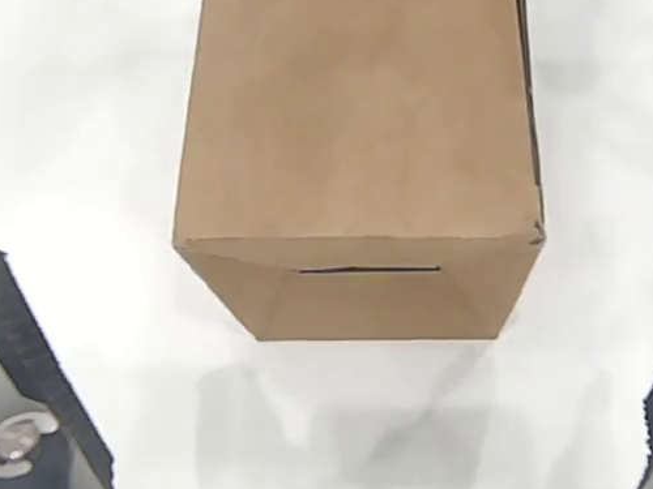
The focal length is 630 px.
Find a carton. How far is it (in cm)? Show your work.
Pixel: (362, 123)
Opposite edges: (187, 116), (533, 116)
Apparent size = 533 - 187 = 346 px
True size ≈ 8.0 cm
Distance = focal length * true size / apparent size = 630 * 8.0 / 346 = 14.6 cm
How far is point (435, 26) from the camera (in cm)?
15.2
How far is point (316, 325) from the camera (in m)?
0.192
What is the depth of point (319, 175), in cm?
13.8
